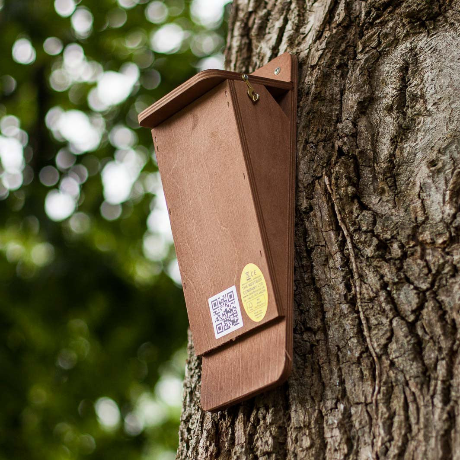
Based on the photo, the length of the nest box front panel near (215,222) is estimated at 268mm.
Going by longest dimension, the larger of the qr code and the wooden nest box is the wooden nest box.
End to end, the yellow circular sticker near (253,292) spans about 62mm.
